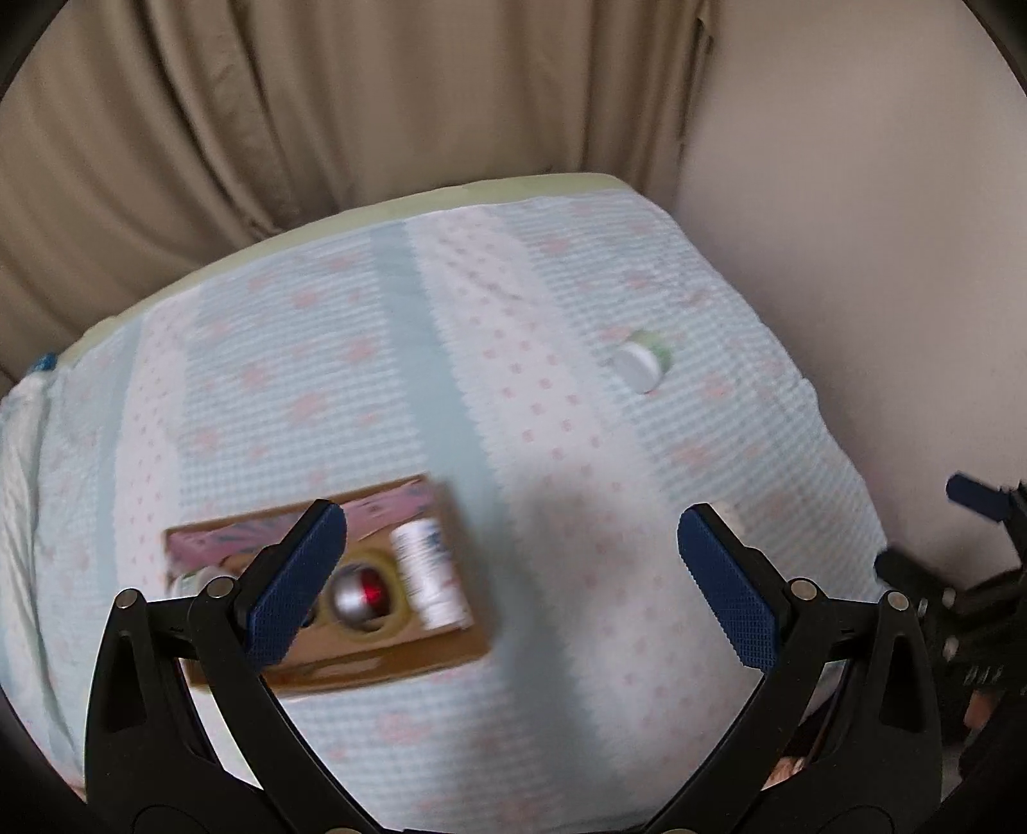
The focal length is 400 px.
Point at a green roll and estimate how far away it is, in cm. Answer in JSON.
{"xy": [644, 361], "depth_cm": 45.4}
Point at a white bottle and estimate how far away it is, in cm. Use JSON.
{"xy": [429, 571], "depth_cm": 33.7}
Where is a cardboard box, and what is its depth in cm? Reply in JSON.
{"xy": [398, 661], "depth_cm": 27.7}
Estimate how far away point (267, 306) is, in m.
0.538
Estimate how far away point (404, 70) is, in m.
0.485
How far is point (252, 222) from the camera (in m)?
0.636
